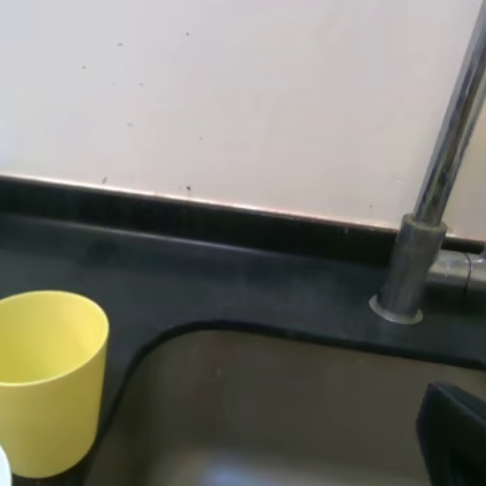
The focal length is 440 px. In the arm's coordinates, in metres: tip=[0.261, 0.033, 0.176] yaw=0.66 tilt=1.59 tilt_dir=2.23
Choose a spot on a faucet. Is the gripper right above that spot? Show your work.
Faucet: pixel (450, 161)
Where the gripper would land: below the picture
Gap right in the picture ≈ 0.186 m
Gap up in the picture ≈ 0.268 m
Picture right, in the arm's axes = (cos(yaw), sin(yaw)) = (cos(0.66), sin(0.66)) = (0.790, 0.613)
Picture up, in the arm's axes = (-sin(yaw), cos(yaw)) = (-0.613, 0.790)
Move = gap right × picture right + gap up × picture up = 0.186 × (0.790, 0.613) + 0.268 × (-0.613, 0.790) = (-0.017, 0.326) m
New position = tip + move = (0.261, 0.033) + (-0.017, 0.326) = (0.244, 0.359) m
Length of the move = √((-0.017)² + 0.326²) = 0.326 m
Lined up (within 0.02 m)? 0.326 ≥ 0.02, so no
